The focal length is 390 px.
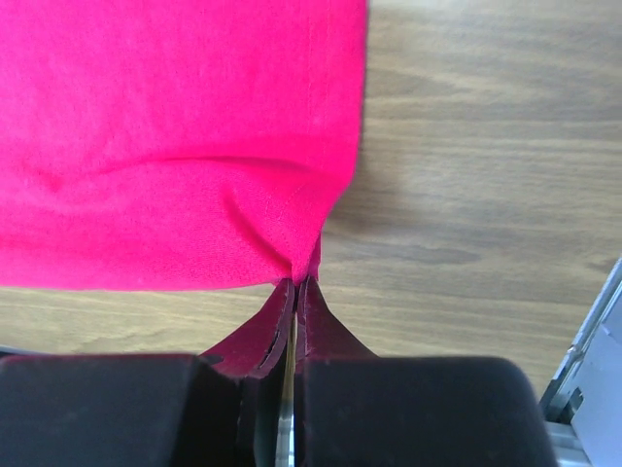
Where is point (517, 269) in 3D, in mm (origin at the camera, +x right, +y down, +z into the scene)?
(99, 16, 185)

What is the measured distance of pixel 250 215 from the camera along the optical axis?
0.610 feet

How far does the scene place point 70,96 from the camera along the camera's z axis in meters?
0.173

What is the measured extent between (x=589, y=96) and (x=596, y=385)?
177mm

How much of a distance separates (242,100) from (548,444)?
0.526 ft

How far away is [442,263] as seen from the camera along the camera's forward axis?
0.189 metres

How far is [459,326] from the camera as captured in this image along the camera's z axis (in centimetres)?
20.6

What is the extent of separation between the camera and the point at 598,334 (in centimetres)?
20.1

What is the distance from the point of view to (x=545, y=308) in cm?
19.4

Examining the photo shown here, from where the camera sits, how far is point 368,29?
14.5 centimetres

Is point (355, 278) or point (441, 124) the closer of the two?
point (441, 124)

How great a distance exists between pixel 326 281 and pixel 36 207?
0.163 metres

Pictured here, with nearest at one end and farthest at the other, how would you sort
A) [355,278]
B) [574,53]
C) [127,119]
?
[574,53]
[127,119]
[355,278]

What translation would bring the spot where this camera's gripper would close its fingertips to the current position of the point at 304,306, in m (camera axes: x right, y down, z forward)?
(0.003, 0.001, -0.040)

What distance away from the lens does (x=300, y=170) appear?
17.7 centimetres

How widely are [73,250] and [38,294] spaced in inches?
1.96

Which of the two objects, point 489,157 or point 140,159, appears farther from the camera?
point 140,159

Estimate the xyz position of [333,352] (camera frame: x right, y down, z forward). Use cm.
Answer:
(0.4, 2.4, 7.8)

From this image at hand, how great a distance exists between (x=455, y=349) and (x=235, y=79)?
180mm

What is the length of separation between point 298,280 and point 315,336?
0.176 feet

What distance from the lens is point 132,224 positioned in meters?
0.202

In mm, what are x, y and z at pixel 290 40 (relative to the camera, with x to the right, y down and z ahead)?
(-9, -77, 149)

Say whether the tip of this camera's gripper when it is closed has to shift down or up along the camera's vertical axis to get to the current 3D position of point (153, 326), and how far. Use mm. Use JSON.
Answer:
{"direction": "down", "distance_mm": 37}

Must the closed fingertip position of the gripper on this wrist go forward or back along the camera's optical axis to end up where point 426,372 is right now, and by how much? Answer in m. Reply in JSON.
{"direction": "back", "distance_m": 0.116}

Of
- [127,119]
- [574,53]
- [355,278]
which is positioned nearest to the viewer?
[574,53]

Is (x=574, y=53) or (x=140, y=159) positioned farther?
(x=140, y=159)

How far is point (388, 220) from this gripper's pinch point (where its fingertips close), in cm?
5.9
